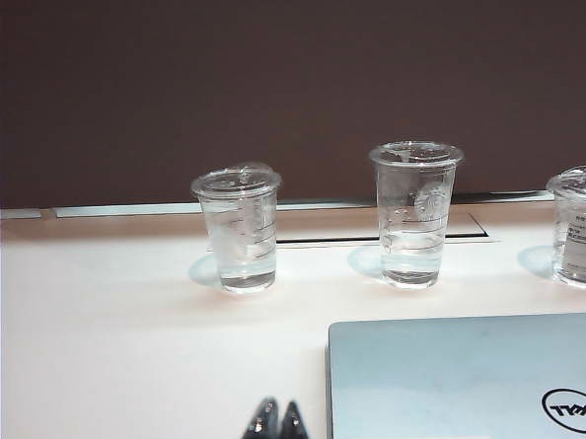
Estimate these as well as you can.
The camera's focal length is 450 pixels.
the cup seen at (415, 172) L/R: Right
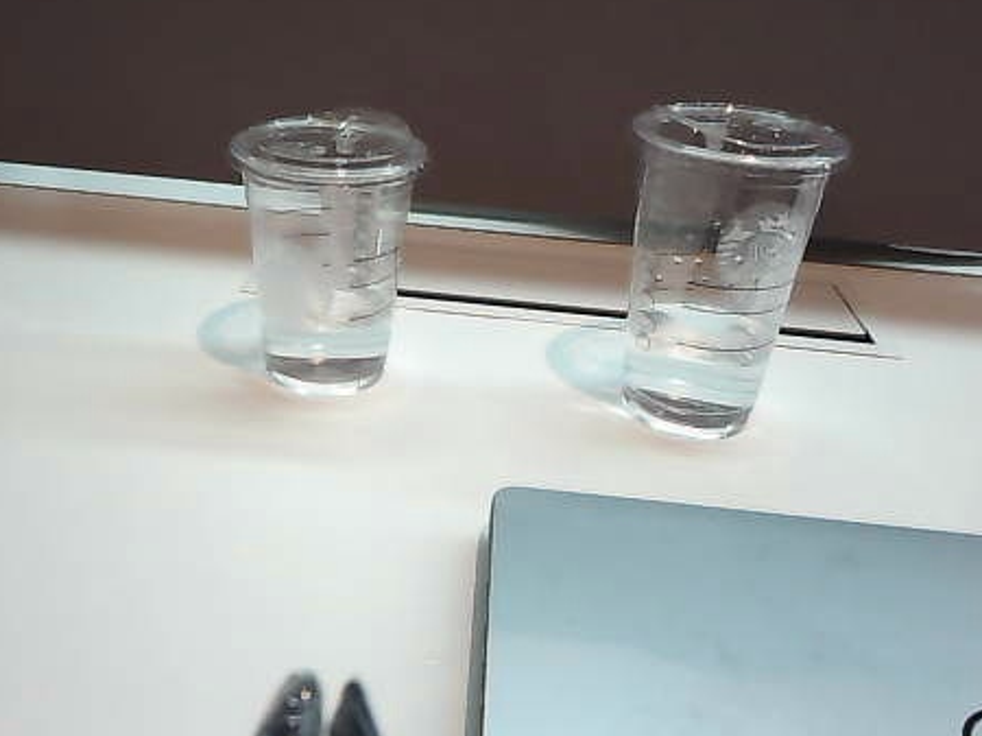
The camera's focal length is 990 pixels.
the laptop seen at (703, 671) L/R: Right
